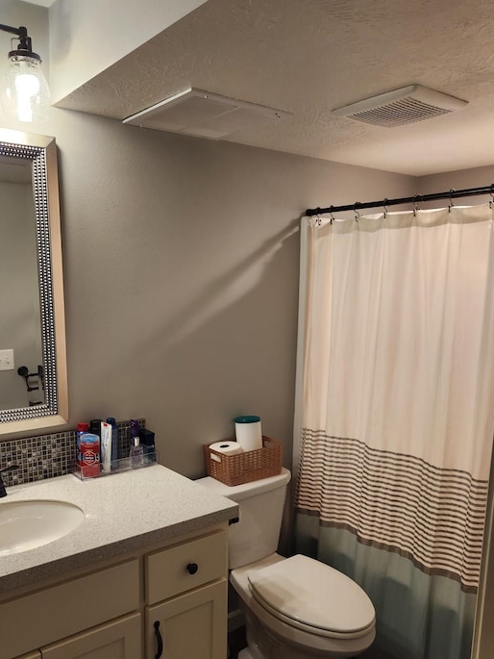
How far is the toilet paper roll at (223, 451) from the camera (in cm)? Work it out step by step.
Endpoints: (210, 457), (240, 445)
Real size ≈ 13.3 cm
Apparent size = √((240 - 210)² + (457 - 445)²) = 32 px
Focal length ≈ 550 px
Depth = focal length × real size / apparent size = 550 × 13.3 / 32 = 228.6 cm
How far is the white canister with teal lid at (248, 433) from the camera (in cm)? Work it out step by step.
Endpoints: (249, 415), (249, 451)
Real size ≈ 15.0 cm
Apparent size = 451 - 415 = 36 px
Depth = focal length × real size / apparent size = 550 × 15.0 / 36 = 229.2 cm
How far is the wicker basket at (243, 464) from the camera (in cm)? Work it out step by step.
Endpoints: (205, 468), (282, 455)
Real size ≈ 32.0 cm
Apparent size = √((282 - 205)² + (468 - 455)²) = 78 px
Depth = focal length × real size / apparent size = 550 × 32.0 / 78 = 225.6 cm
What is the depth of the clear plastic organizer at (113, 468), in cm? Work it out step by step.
Endpoints: (72, 473), (156, 456)
Real size ≈ 30.7 cm
Apparent size = √((156 - 72)² + (473 - 456)²) = 86 px
Depth = focal length × real size / apparent size = 550 × 30.7 / 86 = 196.3 cm
